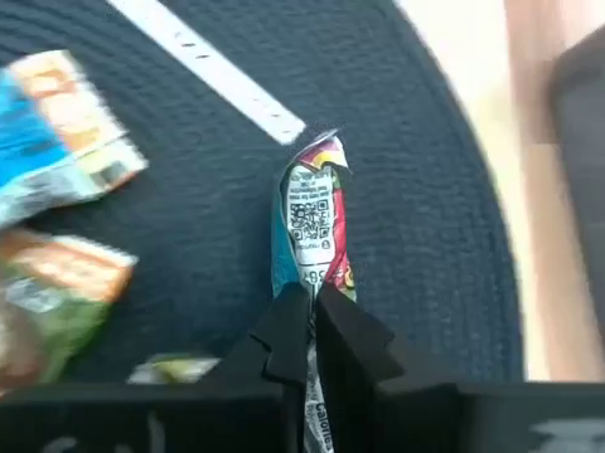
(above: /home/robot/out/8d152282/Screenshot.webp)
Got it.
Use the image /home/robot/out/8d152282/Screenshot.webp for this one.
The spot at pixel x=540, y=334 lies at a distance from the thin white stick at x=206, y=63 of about 155 mm.
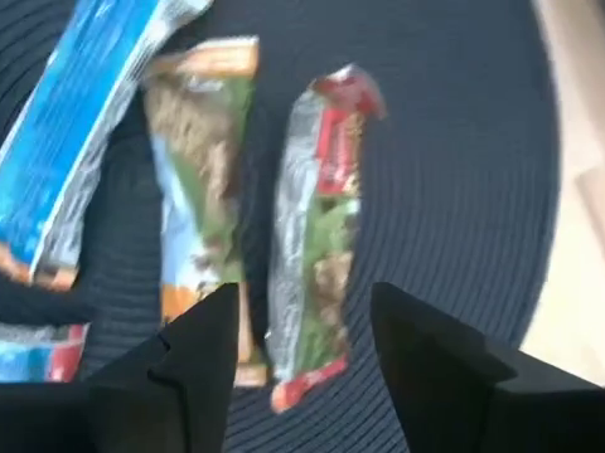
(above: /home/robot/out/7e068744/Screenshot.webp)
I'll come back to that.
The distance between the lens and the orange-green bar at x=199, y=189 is 140 mm.
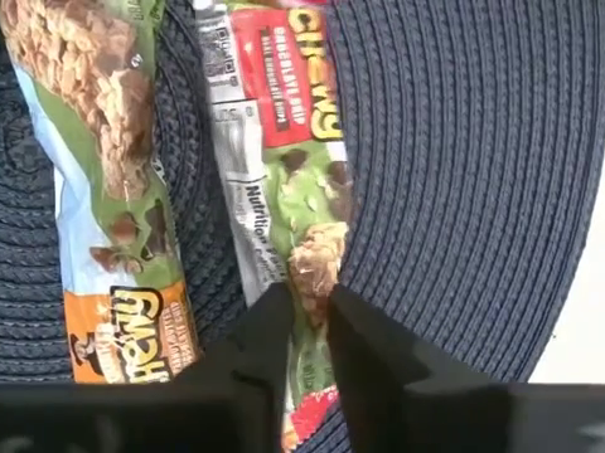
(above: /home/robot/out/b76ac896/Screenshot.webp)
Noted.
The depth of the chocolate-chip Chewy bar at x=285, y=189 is 98 mm.
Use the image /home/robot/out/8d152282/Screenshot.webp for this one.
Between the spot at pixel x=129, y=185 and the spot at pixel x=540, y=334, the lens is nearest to the spot at pixel x=129, y=185.
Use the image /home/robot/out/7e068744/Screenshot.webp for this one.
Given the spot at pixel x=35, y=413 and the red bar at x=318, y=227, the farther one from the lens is the red bar at x=318, y=227.
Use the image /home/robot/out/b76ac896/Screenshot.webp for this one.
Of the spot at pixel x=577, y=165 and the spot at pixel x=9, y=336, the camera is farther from the spot at pixel x=577, y=165.
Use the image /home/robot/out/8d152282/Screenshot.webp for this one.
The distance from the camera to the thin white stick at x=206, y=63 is 133 mm.
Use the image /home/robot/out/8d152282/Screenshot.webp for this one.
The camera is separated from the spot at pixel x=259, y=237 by 132 mm.
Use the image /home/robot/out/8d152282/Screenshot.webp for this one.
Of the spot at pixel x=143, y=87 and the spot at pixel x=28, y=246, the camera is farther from the spot at pixel x=143, y=87.
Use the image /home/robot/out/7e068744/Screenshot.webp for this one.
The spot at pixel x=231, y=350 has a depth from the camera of 92 mm.
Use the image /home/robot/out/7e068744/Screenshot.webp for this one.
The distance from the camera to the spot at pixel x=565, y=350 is 218 mm.
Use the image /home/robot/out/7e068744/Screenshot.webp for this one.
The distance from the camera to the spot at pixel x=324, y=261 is 152 mm.
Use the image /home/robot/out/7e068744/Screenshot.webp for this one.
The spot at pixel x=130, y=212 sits 154 mm from the camera.
